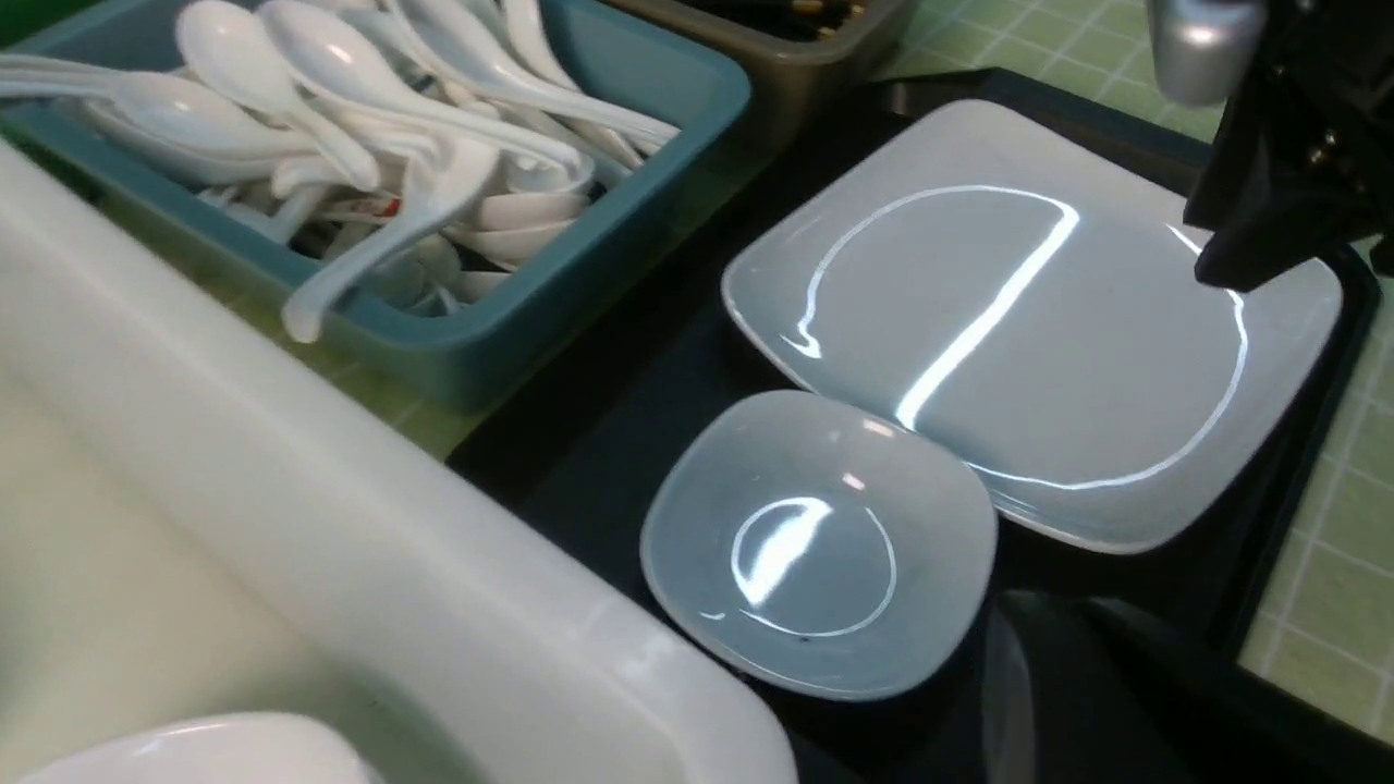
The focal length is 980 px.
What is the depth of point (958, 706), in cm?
36.4
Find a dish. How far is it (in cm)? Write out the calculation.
Location: (1101, 377)
Edges: (797, 210), (1264, 438)
Apparent size = √((1264 − 797)² + (438 − 210)²) = 520 px
Actual size ≈ 24.6 cm
Distance = focal length × actual size ÷ apparent size = 980 × 24.6 ÷ 520 = 46.4 cm
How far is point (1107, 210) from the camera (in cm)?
54.0
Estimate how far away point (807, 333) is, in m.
0.480
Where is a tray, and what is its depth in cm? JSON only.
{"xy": [569, 455], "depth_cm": 43.4}
